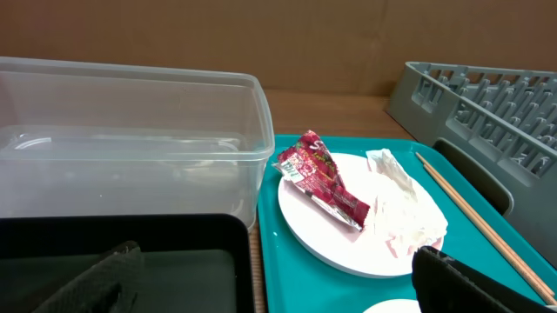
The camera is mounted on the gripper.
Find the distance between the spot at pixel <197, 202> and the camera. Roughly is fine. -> roughly 10 inches
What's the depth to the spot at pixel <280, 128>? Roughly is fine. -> roughly 19 inches
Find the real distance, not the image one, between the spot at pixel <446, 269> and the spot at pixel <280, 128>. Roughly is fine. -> roughly 16 inches
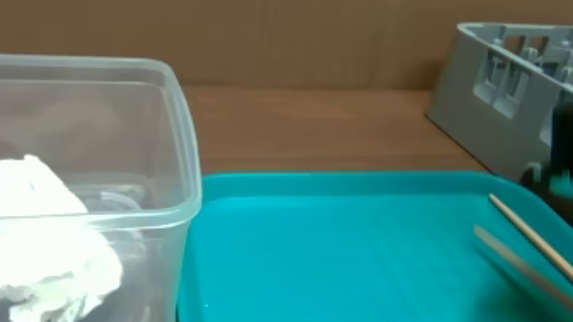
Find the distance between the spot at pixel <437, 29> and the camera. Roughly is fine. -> roughly 26 inches
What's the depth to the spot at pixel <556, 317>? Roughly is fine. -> roughly 14 inches
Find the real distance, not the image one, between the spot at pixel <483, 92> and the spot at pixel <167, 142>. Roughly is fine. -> roughly 14 inches
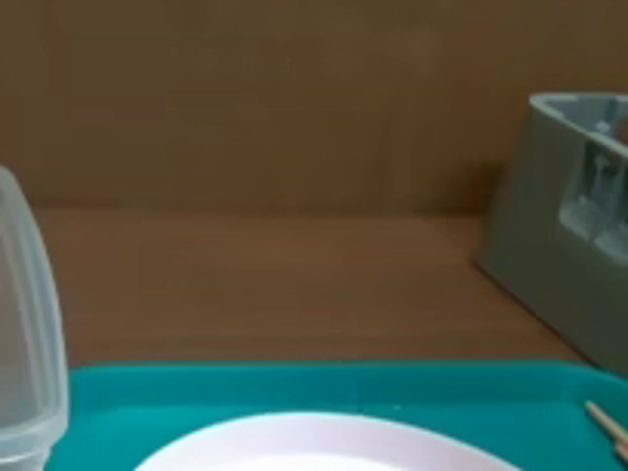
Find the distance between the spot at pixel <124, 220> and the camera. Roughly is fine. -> roughly 24 inches
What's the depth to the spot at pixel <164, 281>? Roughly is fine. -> roughly 21 inches
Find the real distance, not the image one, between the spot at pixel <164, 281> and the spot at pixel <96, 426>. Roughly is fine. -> roughly 6 inches
